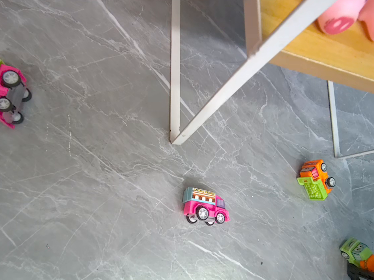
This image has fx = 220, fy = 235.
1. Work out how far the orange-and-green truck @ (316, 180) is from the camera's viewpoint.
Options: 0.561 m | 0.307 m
0.307 m
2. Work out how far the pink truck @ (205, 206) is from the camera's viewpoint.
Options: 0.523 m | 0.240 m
0.240 m
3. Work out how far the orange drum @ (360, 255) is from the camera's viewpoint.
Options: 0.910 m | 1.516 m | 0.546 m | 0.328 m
0.328 m
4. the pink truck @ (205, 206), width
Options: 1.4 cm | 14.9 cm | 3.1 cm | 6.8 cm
3.1 cm
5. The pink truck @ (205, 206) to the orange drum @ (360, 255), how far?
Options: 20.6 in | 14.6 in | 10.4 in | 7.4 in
10.4 in
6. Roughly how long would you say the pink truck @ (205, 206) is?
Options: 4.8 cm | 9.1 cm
4.8 cm
